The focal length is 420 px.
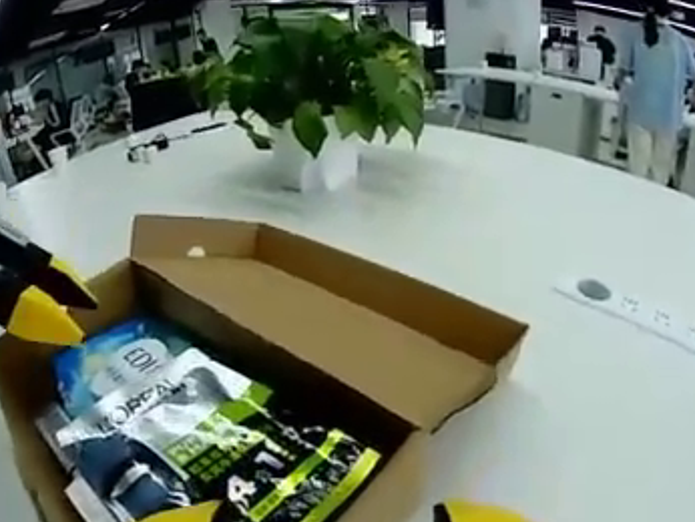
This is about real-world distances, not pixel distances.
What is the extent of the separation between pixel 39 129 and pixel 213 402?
571.9 cm

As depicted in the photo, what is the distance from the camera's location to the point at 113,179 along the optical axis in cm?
93.3

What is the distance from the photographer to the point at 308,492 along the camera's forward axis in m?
0.174

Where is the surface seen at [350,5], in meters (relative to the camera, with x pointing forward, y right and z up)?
(5.840, 0.088, 4.091)

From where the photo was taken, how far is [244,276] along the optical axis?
375mm

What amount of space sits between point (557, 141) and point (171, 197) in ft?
9.353

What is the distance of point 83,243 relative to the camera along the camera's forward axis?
1.988 ft

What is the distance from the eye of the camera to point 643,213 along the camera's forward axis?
602 millimetres

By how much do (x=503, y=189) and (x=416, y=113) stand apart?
19.8 cm

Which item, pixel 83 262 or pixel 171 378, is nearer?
pixel 171 378

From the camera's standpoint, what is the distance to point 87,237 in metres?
0.622

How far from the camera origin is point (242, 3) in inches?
229.47

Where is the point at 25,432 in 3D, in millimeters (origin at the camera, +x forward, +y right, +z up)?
(202, -213, -105)

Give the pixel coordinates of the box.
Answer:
[348, 320]

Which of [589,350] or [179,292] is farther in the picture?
[589,350]

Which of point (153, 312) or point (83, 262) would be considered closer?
point (153, 312)

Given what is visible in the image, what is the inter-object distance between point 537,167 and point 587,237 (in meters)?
0.310

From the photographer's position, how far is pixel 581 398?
28.6cm

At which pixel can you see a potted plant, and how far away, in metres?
(318, 87), 0.563 metres
